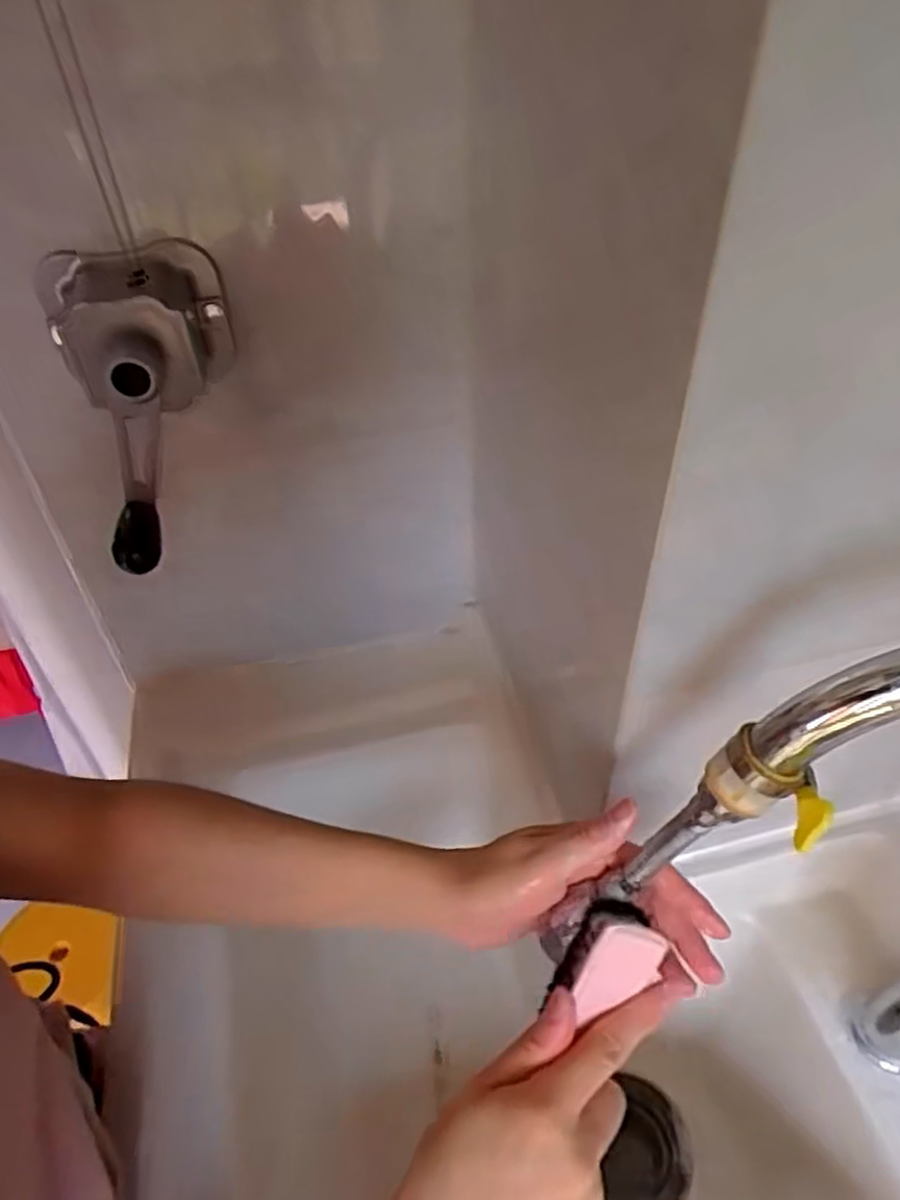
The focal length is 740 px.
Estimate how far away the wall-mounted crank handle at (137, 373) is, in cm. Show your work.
Edge pixels: (55, 250), (148, 574)
True span ≈ 22.2 cm
Span in the image = √((148 - 55)² + (574 - 250)²) = 337 px
Distance = focal length · true span / span in the image = 740 · 22.2 / 337 = 48.7 cm
